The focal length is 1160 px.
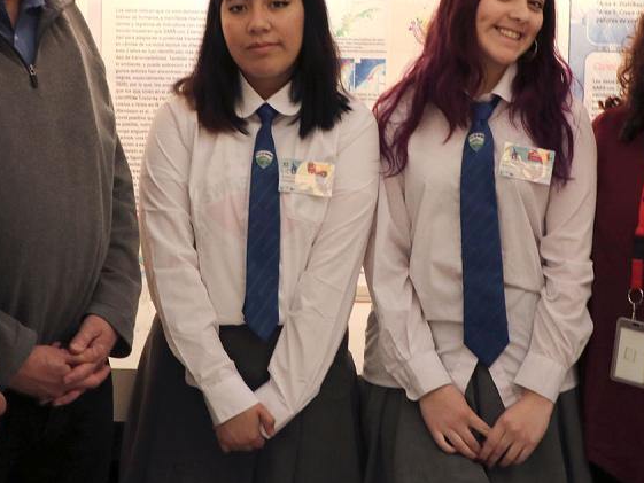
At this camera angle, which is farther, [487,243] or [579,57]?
[579,57]

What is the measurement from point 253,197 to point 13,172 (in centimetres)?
49

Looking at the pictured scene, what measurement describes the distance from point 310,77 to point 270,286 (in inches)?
18.2

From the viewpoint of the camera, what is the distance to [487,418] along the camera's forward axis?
99.7 inches

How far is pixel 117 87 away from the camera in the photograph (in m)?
3.17

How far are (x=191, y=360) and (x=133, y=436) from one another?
0.34m

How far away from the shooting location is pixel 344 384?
260 cm

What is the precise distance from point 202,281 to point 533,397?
749 millimetres

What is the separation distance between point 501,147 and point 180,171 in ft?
2.27

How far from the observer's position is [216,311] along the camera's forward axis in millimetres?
2512

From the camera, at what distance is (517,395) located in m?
2.53

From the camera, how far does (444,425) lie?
8.16 feet

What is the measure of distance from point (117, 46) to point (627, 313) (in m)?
1.53

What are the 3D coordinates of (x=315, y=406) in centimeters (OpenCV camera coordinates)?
(-1, 36, 256)

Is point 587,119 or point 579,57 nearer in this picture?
point 587,119

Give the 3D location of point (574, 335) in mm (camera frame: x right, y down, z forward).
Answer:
(541, 203, 2478)

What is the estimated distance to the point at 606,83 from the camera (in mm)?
3172

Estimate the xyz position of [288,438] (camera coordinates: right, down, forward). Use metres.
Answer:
(-0.07, 0.42, 2.55)

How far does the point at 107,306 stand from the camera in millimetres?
2479

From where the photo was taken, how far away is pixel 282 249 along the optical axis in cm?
250
